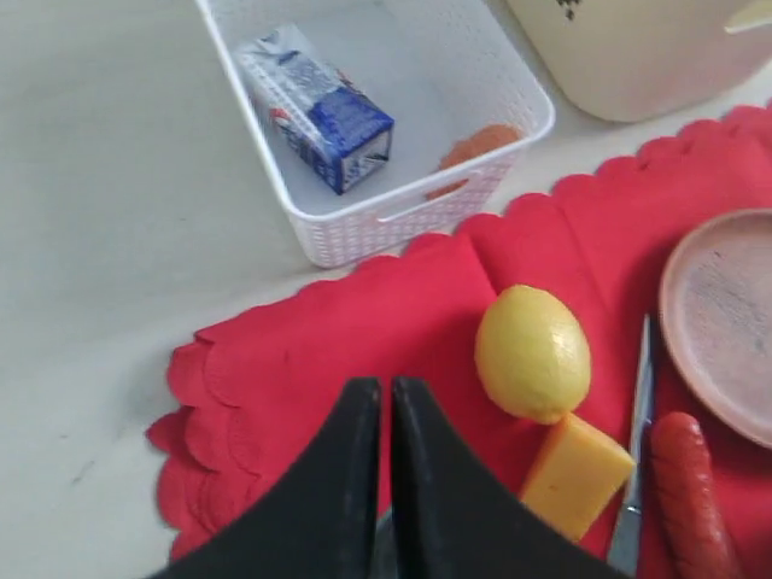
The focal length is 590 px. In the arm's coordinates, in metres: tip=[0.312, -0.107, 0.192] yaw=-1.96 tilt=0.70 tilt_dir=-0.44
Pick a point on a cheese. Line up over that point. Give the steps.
Cheese: at (580, 469)
Going straight down, the gripper lands at: (370, 455)
Error right in the image: about 0.099 m
Error up in the image: about -0.007 m
Image right, in the arm's axes = (cos(yaw), sin(yaw)) = (cos(-1.96), sin(-1.96)) = (-0.379, -0.925)
Image up, in the arm's axes = (-sin(yaw), cos(yaw)) = (0.925, -0.379)
Move = error right * image right + error up * image up = 0.099 * (-0.379, -0.925) + (-0.007) * (0.925, -0.379) = (-0.044, -0.089) m
Goal = tip + move = (0.312, -0.107) + (-0.044, -0.089) = (0.268, -0.196) m
Length of the move = sqrt((-0.044)^2 + (-0.089)^2) = 0.099 m
Lined up already (within 0.02 m)? 0.099 >= 0.02, so no
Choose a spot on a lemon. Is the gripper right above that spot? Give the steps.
Lemon: at (532, 349)
Going straight down, the gripper lands at: (370, 455)
Error right in the image: about 0.078 m
Error up in the image: about 0.048 m
Image right, in the arm's axes = (cos(yaw), sin(yaw)) = (cos(-1.96), sin(-1.96)) = (-0.379, -0.925)
Image up, in the arm's axes = (-sin(yaw), cos(yaw)) = (0.925, -0.379)
Move = error right * image right + error up * image up = 0.078 * (-0.379, -0.925) + 0.048 * (0.925, -0.379) = (0.015, -0.090) m
Goal = tip + move = (0.312, -0.107) + (0.015, -0.090) = (0.327, -0.197) m
Length of the move = sqrt(0.015^2 + (-0.090)^2) = 0.091 m
Lined up (within 0.02 m)? 0.091 >= 0.02, so no
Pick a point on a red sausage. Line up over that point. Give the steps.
Red sausage: at (701, 542)
Going straight down, the gripper lands at: (370, 455)
Error right in the image: about 0.158 m
Error up in the image: about -0.039 m
Image right, in the arm's axes = (cos(yaw), sin(yaw)) = (cos(-1.96), sin(-1.96)) = (-0.379, -0.925)
Image up, in the arm's axes = (-sin(yaw), cos(yaw)) = (0.925, -0.379)
Move = error right * image right + error up * image up = 0.158 * (-0.379, -0.925) + (-0.039) * (0.925, -0.379) = (-0.096, -0.131) m
Goal = tip + move = (0.312, -0.107) + (-0.096, -0.131) = (0.216, -0.238) m
Length of the move = sqrt((-0.096)^2 + (-0.131)^2) = 0.162 m
Lined up already (within 0.02 m)? 0.162 >= 0.02, so no
